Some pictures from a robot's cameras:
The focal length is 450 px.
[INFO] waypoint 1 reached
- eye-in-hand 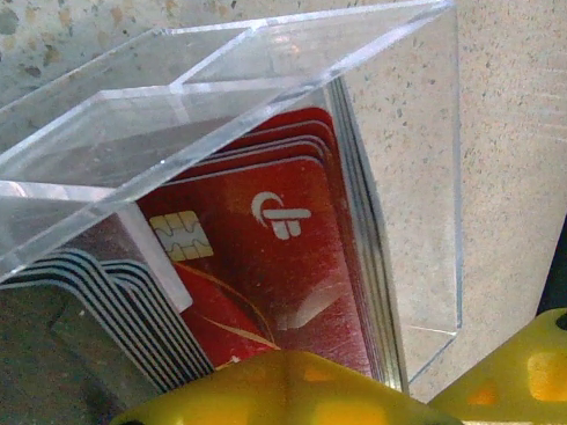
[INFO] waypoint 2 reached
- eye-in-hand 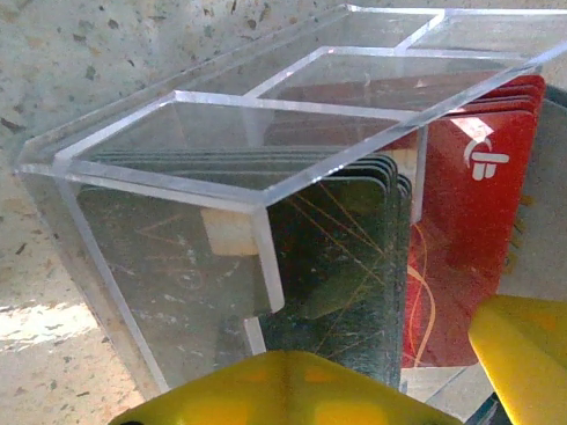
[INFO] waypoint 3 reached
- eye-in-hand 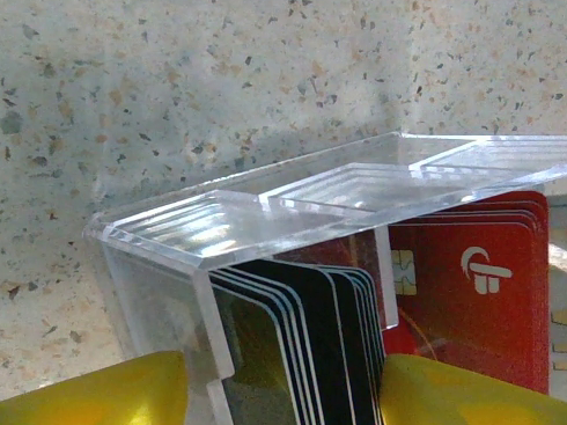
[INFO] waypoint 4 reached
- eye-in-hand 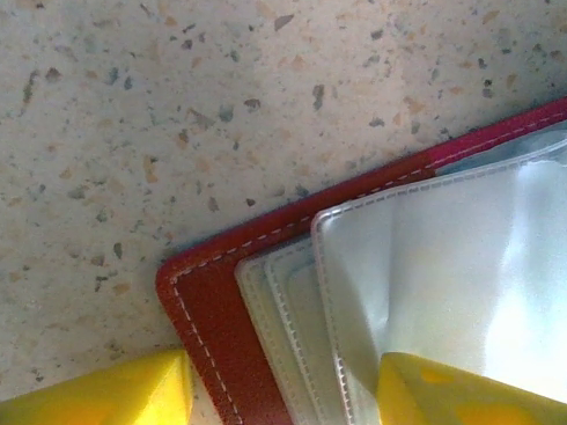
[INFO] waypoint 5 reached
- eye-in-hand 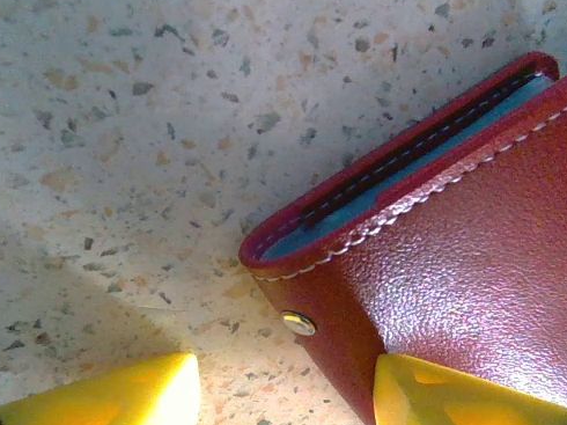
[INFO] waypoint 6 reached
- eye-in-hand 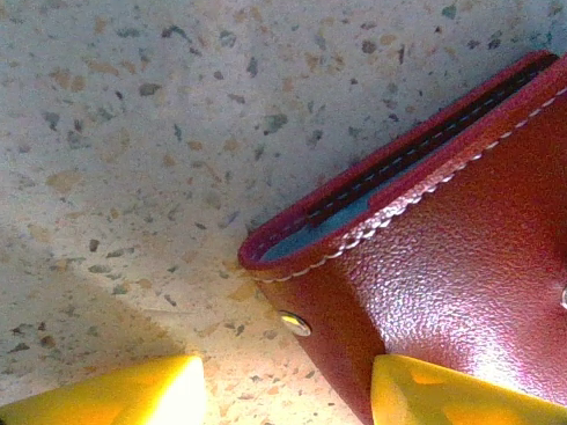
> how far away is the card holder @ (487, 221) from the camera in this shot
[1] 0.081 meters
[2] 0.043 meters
1
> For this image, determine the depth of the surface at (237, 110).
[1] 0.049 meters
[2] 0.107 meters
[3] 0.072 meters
3
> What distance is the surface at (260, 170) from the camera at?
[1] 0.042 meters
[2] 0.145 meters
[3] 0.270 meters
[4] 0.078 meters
4
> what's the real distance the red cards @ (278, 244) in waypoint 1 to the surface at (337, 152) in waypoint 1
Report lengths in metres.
0.019 meters
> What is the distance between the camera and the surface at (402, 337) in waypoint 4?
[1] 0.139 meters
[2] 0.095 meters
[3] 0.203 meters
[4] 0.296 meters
2
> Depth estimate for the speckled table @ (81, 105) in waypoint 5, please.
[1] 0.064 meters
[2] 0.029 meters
1
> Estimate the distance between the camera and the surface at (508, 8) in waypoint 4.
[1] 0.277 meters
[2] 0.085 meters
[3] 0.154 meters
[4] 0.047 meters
2
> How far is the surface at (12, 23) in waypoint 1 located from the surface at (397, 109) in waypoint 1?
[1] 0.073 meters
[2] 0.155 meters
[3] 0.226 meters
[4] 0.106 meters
2
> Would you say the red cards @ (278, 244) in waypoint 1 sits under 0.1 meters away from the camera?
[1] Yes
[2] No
1
